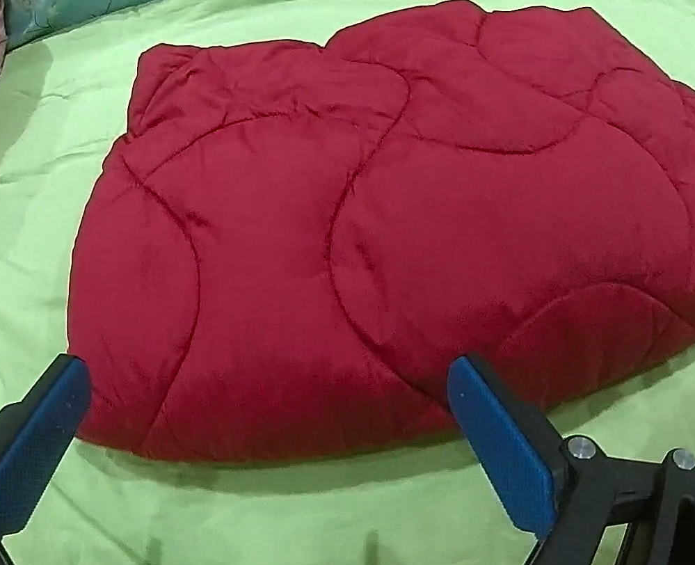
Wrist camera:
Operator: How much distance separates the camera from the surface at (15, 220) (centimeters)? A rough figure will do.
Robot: 31 centimeters
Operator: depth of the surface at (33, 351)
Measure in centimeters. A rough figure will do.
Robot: 24 centimeters
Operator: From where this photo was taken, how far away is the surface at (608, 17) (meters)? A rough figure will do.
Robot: 0.46 meters
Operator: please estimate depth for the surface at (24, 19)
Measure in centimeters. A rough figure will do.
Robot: 42 centimeters
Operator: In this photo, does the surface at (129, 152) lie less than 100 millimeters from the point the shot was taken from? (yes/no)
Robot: no
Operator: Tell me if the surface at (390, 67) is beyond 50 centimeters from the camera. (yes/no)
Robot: no
